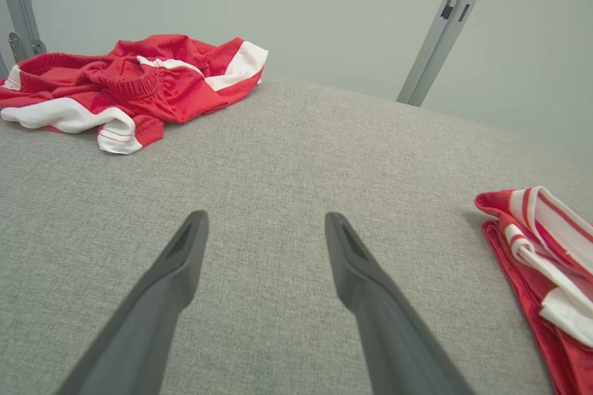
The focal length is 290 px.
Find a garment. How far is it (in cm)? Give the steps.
Pixel: (169, 78)
Opposite edges: (2, 117), (261, 74)
Span in pixels = √((261 - 2)² + (117 - 74)²) = 263 px
Real span ≈ 26.6 cm
Distance = focal length × real span / span in pixels = 290 × 26.6 / 263 = 29.3 cm
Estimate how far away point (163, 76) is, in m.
0.292
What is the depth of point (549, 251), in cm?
19.4
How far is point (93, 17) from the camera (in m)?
0.705
